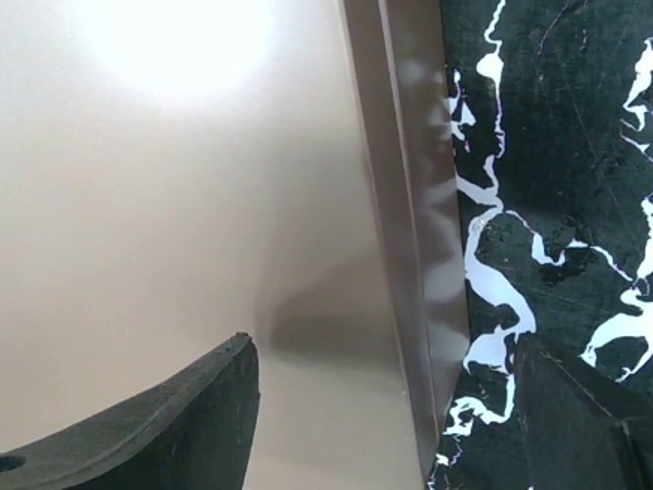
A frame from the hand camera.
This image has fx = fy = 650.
Quick one: depth of the point at (375, 148)? -> 4.9 in
Has the point at (233, 362) got more than 10 in of space between it and the camera? -> No
Please report the distance between the lens and the point at (304, 314). -> 5.7 in
Report the point-to-point distance between the point at (304, 314) and the point at (525, 100). -> 3.4 in
